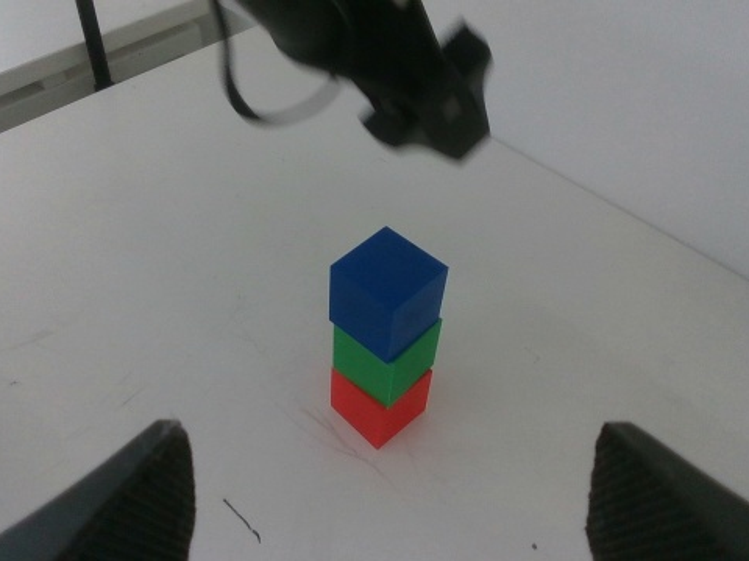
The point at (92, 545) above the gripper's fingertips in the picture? No.
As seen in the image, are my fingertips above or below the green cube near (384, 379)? Below.
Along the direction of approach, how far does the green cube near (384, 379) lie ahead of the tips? 0.293 meters.
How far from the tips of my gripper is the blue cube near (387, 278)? 0.287 meters.
